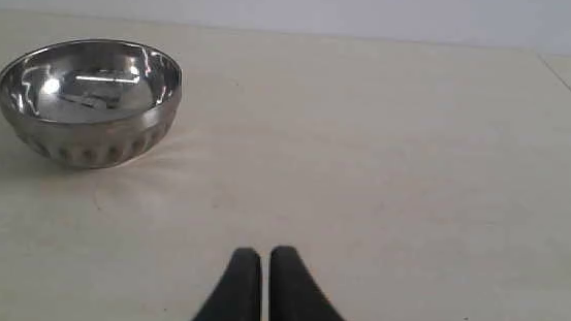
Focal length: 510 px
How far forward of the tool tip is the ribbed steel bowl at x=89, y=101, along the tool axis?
12.6 inches.
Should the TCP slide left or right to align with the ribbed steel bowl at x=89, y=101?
Left.
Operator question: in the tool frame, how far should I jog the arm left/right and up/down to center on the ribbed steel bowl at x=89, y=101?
5.9 inches left, 1.7 inches down.
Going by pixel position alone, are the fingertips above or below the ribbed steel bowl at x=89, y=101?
Below.
